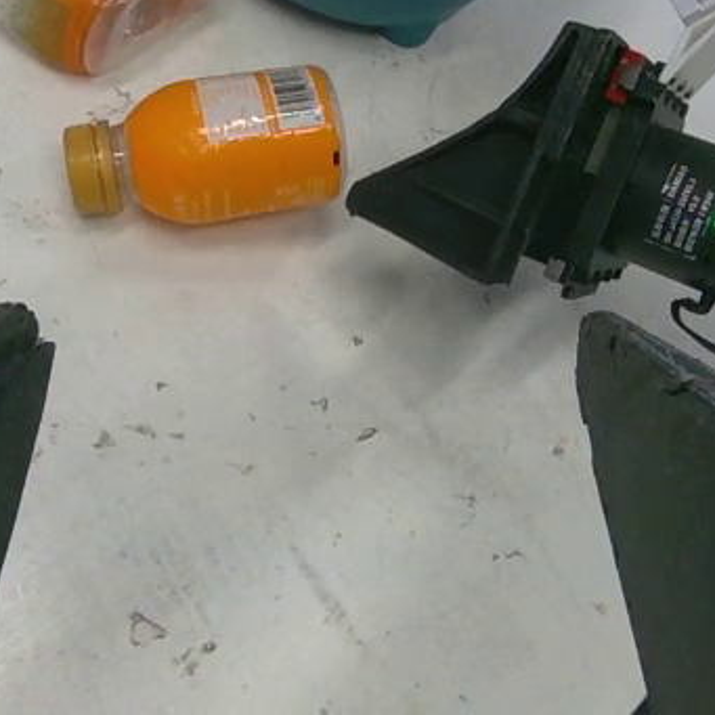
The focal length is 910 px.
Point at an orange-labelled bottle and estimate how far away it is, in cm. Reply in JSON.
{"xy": [221, 149], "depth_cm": 37.8}
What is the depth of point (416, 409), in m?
0.414
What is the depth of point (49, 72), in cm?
44.3
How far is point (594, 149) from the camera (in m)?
0.341
